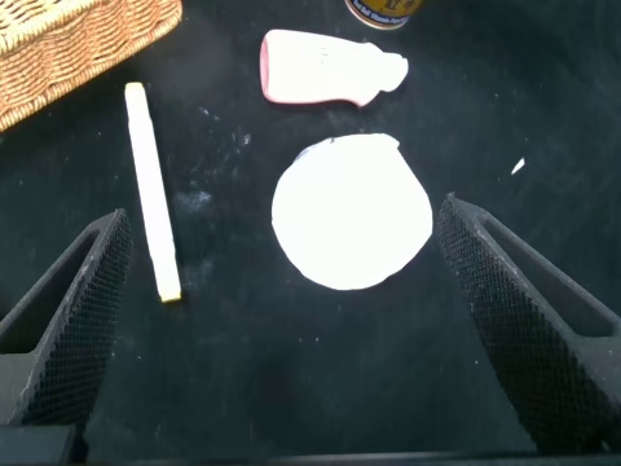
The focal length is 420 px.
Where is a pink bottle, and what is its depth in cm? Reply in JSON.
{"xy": [326, 67], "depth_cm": 30.8}
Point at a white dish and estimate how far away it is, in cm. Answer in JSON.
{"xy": [353, 212], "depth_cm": 27.2}
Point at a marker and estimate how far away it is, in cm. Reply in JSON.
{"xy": [153, 188], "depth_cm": 27.2}
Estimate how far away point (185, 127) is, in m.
0.301
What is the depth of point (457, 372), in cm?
29.0
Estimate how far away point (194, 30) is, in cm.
32.5
